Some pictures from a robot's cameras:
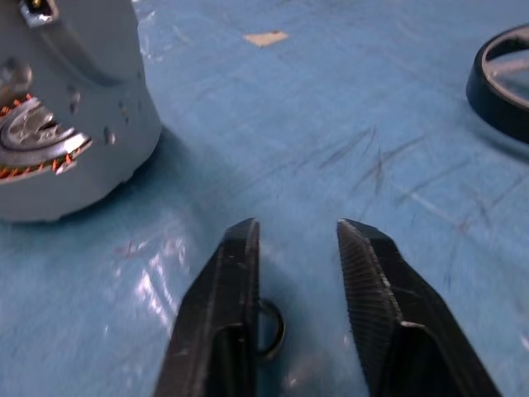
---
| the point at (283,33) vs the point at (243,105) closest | The point at (243,105). |
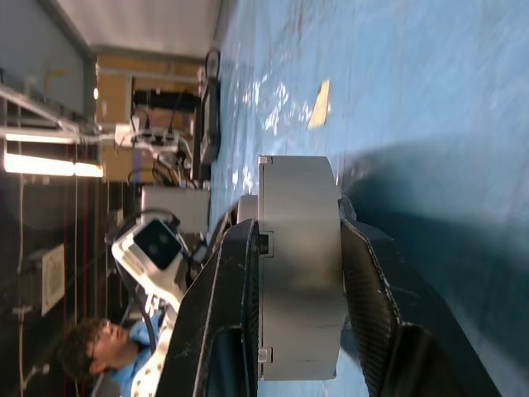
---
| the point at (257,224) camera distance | 0.094 meters. |
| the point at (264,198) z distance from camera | 0.100 meters. |
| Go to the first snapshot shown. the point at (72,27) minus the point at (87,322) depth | -0.030 meters. |
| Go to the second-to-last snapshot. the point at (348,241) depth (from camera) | 0.090 meters. |
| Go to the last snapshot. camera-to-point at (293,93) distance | 0.226 meters. |
